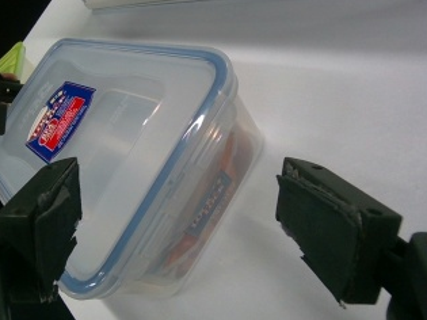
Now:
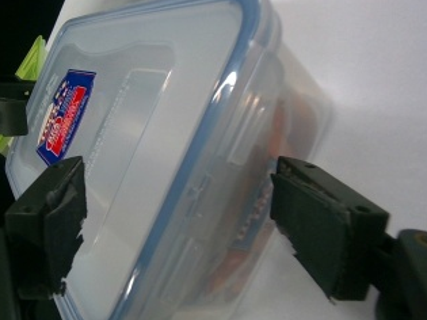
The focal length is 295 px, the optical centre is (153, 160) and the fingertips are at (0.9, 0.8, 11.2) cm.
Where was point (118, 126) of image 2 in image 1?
[114, 134]
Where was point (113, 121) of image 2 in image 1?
[110, 129]
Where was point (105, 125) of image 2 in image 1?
[101, 132]
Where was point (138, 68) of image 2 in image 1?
[135, 93]
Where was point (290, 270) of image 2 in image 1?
[228, 257]
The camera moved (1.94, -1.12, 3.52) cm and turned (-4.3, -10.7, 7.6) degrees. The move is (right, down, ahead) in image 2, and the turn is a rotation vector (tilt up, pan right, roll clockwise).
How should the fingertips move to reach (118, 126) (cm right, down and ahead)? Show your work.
Match in image 1: (114, 134)
Lens distortion: small
Corrected for the turn = (114, 134) rotated by (4.3, 10.7, -7.6) degrees = (165, 114)
Shift in x = 165 - 118 = 47 px
Pixels from centre = 165 - 153 = 12 px
Depth = (focal length * move right - pixels from centre * move ahead) / shift = (295 * 1.94 - 12 * 3.52) / 47 = (572.3 - 42.24) / 47 = 530.06 / 47 = 11.3 cm
Right of the camera = (x - centre x) * depth / focal length = (118 - 153) * 11.3 / 295 = -1.3 cm
Down from the camera = (y - centre y) * depth / focal length = (126 - 160) * 11.3 / 295 = -1.3 cm
Offset = (right, down, depth) - fingertips = (-1.3, -1.3, 11.3) - (0.9, 0.8, 11.2) = (-2.2, -2.1, 0.1) cm
Is that point where the fingertips would close? no
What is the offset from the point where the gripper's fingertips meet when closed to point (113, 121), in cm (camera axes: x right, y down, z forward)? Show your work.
Match in image 1: (110, 129)
Lens distortion: small
Corrected for the turn = (110, 129) rotated by (4.3, 10.7, -7.6) degrees = (160, 109)
Shift in x = 160 - 113 = 47 px
Pixels from centre = 160 - 153 = 7 px
Depth = (focal length * move right - pixels from centre * move ahead) / shift = (295 * 1.94 - 7 * 3.52) / 47 = (572.3 - 24.64) / 47 = 547.66 / 47 = 11.7 cm
Right of the camera = (x - centre x) * depth / focal length = (113 - 153) * 11.7 / 295 = -1.6 cm
Down from the camera = (y - centre y) * depth / focal length = (121 - 160) * 11.7 / 295 = -1.5 cm
Offset = (right, down, depth) - fingertips = (-1.6, -1.5, 11.7) - (0.9, 0.8, 11.2) = (-2.5, -2.3, 0.5) cm
Is that point where the fingertips would close? no
